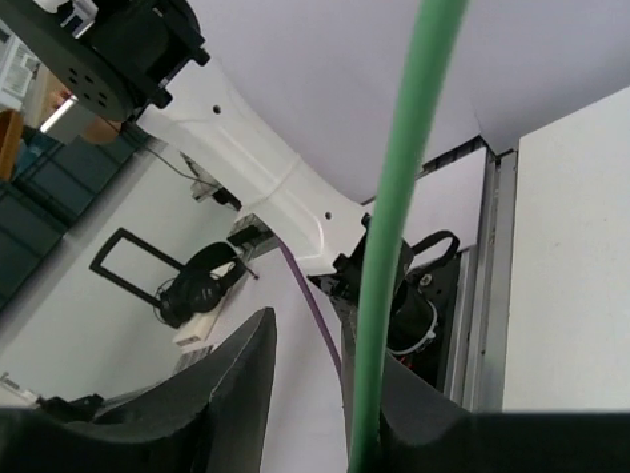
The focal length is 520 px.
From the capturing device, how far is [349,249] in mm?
432

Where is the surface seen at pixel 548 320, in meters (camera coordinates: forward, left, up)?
(0.435, -0.199, -0.071)

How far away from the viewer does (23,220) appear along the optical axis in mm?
2211

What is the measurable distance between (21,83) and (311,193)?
260.1cm

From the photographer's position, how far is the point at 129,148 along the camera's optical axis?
2.748 meters

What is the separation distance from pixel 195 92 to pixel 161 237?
8.075 feet

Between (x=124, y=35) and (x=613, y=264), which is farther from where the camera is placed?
(x=613, y=264)

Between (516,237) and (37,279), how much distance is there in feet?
7.183

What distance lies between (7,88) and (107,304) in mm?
1096

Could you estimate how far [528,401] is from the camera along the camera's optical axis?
395 millimetres

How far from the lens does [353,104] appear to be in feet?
2.400

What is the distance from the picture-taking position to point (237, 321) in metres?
0.879

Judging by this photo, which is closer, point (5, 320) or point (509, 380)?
point (509, 380)

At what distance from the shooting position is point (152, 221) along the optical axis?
8.917 ft

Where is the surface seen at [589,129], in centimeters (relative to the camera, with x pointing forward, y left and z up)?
(57.0, -30.2, 11.7)

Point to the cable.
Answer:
(416, 139)

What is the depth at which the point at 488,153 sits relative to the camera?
0.694 metres

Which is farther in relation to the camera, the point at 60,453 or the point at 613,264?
the point at 613,264
